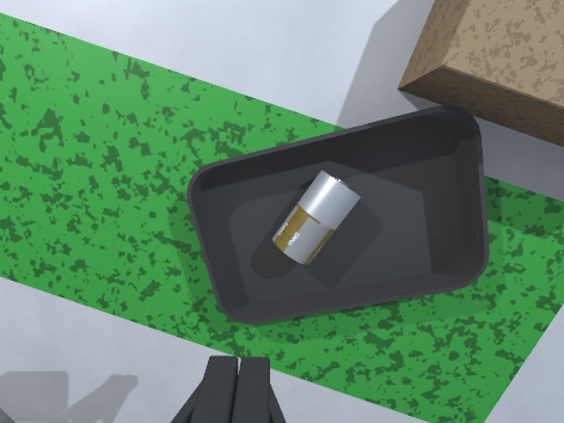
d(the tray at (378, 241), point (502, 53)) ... 134 mm
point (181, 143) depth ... 240 mm
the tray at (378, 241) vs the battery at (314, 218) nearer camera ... the battery
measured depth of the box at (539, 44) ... 166 mm
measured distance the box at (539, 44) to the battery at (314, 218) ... 139 mm
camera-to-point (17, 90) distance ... 233 mm
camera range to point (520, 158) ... 240 mm
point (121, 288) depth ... 264 mm
